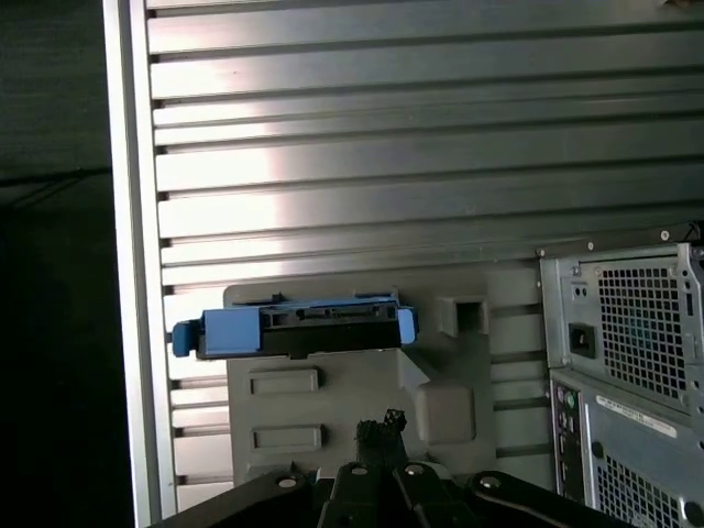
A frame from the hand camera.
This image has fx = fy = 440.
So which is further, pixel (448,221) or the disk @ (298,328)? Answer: Pixel (448,221).
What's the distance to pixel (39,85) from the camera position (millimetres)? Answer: 1202 millimetres.
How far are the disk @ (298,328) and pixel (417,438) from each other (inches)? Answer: 7.8 inches.
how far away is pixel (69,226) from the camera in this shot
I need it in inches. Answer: 46.7 inches.
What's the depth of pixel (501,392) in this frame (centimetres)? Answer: 36.8 centimetres.
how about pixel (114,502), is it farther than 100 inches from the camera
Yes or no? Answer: No.
